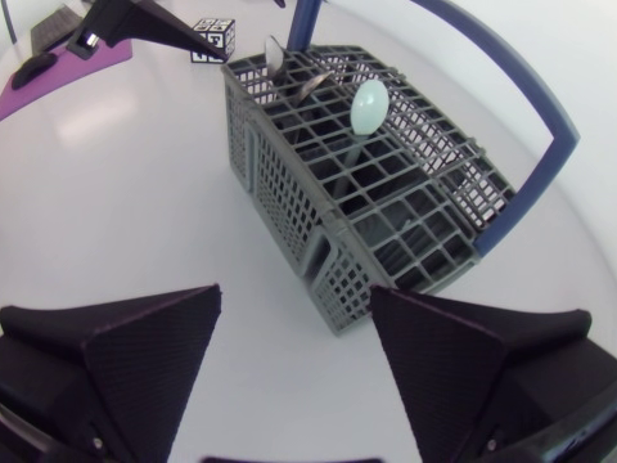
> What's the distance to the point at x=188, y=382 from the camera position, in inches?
3.2
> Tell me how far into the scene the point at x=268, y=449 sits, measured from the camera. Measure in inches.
7.0
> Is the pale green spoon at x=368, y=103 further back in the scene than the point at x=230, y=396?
no
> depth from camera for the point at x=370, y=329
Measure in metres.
0.239
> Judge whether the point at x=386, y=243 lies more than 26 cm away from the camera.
no
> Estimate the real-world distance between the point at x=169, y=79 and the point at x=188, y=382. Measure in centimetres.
43.5
